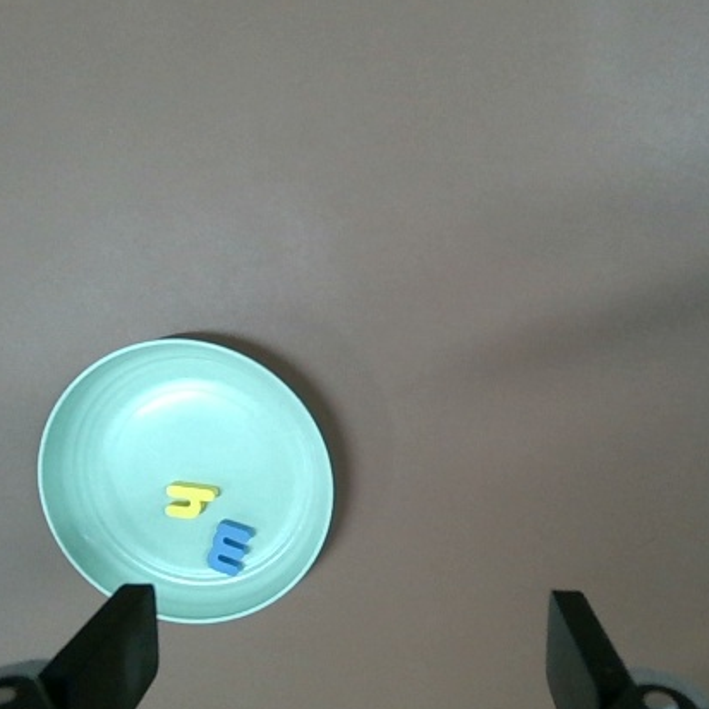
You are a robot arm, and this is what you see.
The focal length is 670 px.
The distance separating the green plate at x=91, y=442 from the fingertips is 353mm.
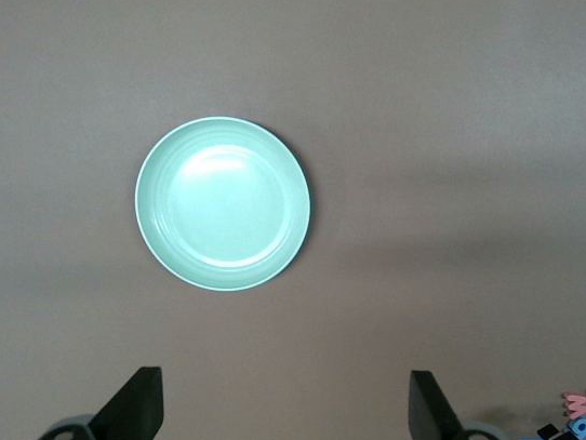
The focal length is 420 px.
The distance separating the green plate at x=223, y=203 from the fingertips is 357mm.
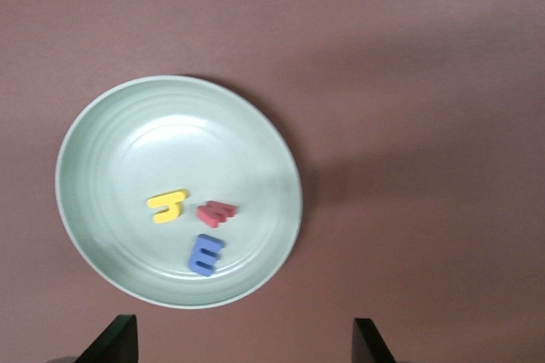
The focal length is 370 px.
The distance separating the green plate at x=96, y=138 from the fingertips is 212mm.
